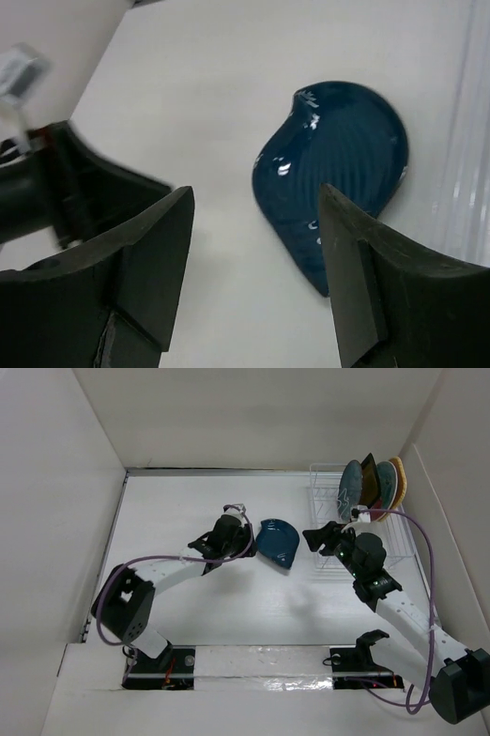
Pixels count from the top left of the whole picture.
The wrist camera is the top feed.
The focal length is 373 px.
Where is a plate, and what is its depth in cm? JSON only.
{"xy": [343, 163], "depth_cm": 35.8}
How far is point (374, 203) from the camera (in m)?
0.317
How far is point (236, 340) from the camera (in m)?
0.356
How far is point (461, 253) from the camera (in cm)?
29.2
